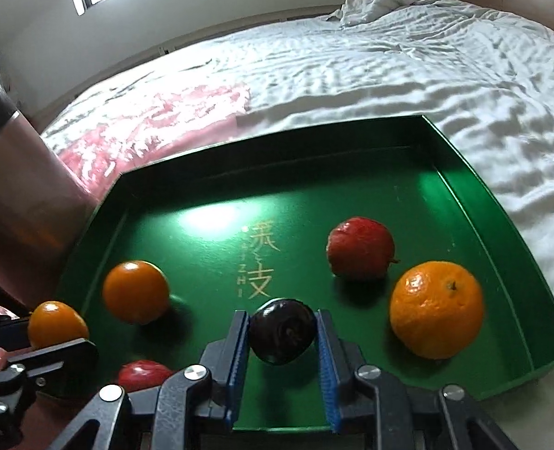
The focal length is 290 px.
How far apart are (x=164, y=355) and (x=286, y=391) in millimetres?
74

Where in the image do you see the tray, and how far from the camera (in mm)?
(270, 138), 242 mm

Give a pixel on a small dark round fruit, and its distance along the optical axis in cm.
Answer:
[284, 342], 10.8 cm

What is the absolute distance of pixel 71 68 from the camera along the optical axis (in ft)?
4.85

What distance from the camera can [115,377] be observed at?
137mm

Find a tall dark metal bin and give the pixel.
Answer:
(2, 175)

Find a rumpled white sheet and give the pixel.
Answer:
(520, 110)

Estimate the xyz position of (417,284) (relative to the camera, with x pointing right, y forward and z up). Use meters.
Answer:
(0.061, 0.111, -0.025)

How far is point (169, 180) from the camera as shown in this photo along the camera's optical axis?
26.5 centimetres

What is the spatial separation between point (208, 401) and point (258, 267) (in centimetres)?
11.1

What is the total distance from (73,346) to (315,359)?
12.3 cm

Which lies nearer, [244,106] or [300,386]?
[300,386]

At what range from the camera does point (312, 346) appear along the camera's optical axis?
0.432ft

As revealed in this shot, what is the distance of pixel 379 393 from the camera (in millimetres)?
65

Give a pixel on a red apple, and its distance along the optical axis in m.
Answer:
(361, 249), 0.138 m

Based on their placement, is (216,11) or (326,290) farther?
(216,11)

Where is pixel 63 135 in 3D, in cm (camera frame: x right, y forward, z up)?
(-61.0, 61.6, 26.9)

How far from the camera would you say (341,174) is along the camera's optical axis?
227 millimetres

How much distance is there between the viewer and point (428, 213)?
7.01 inches

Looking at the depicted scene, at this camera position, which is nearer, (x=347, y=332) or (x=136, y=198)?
(x=347, y=332)

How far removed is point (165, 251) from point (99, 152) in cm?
29.0

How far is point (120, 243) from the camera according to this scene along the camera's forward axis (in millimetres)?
229
